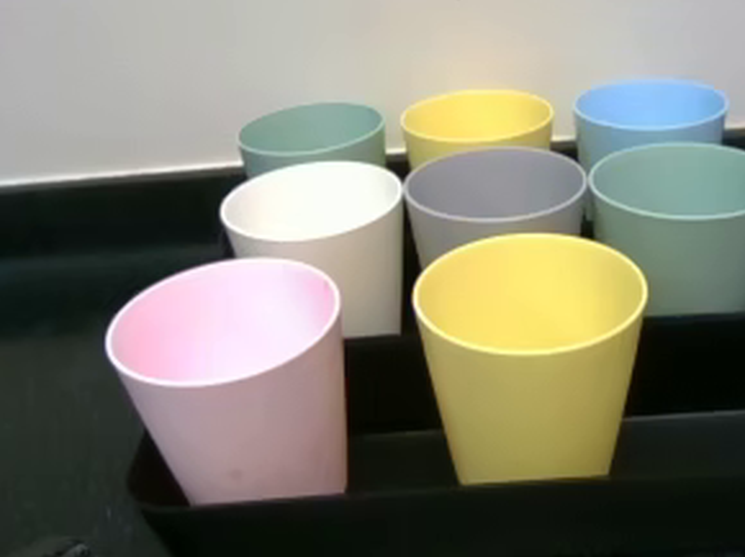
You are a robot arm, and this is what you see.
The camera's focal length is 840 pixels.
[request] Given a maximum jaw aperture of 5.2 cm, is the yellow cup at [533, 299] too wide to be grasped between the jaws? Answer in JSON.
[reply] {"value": true}
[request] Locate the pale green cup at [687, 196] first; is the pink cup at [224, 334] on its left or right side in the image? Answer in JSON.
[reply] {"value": "left"}
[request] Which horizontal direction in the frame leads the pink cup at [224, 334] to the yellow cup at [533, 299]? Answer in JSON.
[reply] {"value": "right"}
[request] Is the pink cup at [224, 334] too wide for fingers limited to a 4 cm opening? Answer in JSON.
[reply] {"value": true}
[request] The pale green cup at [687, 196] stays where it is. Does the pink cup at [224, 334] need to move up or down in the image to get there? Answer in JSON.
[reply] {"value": "up"}
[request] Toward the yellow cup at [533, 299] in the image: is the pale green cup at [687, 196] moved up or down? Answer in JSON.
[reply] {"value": "down"}
